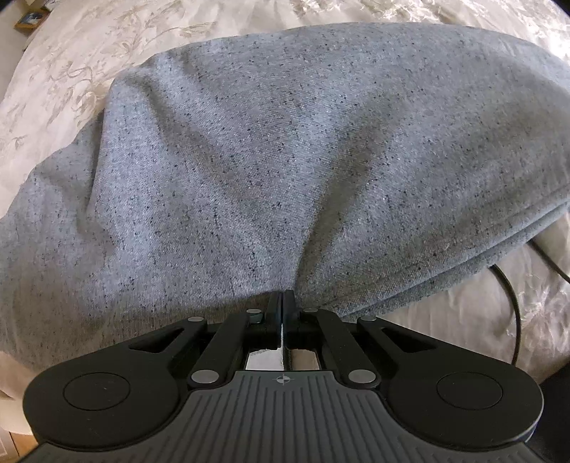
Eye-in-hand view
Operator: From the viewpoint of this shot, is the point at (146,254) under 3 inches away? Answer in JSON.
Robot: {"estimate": false}
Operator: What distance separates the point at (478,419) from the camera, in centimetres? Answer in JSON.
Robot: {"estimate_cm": 3.6}
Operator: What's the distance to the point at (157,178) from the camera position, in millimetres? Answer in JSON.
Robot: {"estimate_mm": 142}
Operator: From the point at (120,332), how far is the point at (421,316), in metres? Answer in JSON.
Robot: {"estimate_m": 0.170}
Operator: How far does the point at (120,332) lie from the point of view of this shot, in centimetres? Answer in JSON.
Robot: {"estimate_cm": 12.7}
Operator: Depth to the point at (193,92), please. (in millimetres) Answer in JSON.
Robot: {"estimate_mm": 145}
